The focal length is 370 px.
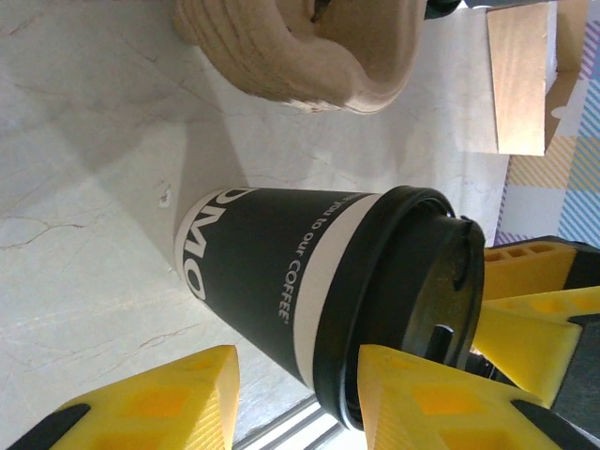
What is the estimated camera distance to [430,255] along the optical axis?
10.3 cm

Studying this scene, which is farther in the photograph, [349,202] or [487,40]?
[487,40]

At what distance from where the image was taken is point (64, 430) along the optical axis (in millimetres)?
57

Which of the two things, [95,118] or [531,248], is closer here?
[95,118]

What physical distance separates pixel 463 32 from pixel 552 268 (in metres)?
0.301

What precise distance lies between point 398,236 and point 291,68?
0.063 meters

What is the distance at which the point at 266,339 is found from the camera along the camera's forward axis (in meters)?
0.124

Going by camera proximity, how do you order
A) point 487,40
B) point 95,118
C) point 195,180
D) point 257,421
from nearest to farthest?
point 95,118, point 195,180, point 257,421, point 487,40

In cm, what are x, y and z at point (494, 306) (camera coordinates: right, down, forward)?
(7.9, 3.2, 14.4)

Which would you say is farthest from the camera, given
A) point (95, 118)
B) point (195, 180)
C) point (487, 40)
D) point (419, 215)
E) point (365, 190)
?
point (487, 40)

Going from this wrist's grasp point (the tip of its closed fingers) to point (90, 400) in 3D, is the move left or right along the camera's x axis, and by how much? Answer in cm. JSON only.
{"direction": "left", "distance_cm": 3.7}

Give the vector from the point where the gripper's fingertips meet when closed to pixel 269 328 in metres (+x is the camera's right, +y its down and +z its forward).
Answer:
(-0.009, -0.002, 0.027)

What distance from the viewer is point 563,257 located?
17.8 cm

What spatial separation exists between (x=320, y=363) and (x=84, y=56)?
0.139 metres

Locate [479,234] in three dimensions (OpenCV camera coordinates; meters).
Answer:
(0.063, 0.003, 0.125)

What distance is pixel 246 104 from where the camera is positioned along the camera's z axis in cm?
19.6

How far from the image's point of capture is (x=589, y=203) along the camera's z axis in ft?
1.942

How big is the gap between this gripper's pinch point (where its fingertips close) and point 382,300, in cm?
2.8

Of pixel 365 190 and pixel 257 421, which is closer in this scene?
pixel 257 421

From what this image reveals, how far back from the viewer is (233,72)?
13.0cm

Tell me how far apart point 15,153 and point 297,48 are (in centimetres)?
10.5

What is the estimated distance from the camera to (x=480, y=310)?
0.470 ft

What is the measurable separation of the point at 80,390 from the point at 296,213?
0.412 ft

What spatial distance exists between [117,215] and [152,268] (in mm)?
31

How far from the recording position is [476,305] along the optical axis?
13.8 centimetres

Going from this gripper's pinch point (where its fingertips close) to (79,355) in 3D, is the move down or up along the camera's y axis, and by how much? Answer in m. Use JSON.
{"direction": "down", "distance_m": 0.021}

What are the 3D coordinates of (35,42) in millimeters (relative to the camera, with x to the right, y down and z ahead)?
(-90, -64, 126)
